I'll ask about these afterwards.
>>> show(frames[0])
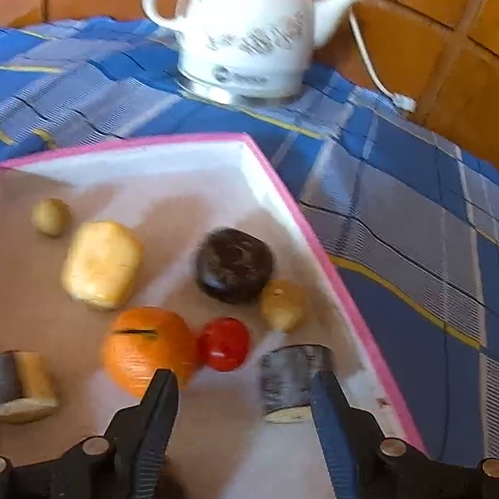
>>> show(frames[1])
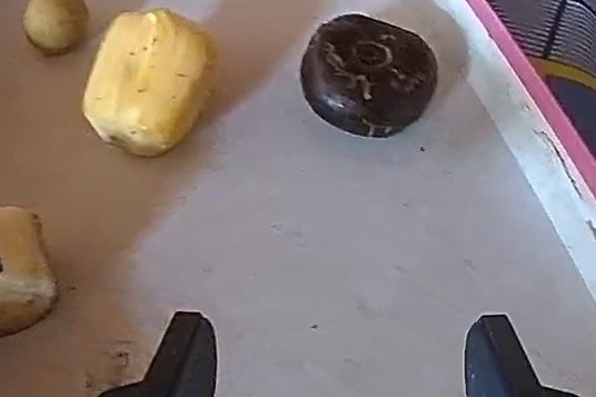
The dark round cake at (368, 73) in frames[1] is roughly 43 mm across.
